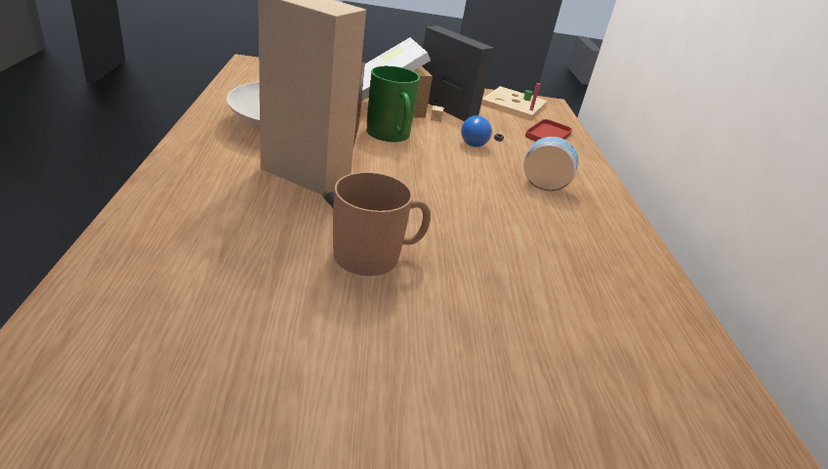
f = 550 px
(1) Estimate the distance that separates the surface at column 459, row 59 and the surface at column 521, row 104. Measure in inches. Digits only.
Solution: 8.3
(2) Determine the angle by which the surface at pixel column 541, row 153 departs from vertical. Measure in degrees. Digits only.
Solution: 0
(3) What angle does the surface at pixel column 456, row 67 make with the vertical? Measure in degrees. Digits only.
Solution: 0
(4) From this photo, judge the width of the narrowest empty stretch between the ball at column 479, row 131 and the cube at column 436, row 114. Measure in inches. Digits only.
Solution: 3.2
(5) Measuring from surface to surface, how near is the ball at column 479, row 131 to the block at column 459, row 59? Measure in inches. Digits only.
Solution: 3.0
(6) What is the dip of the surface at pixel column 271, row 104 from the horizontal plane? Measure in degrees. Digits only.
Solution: 90
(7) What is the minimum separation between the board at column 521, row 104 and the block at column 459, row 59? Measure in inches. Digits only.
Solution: 3.0
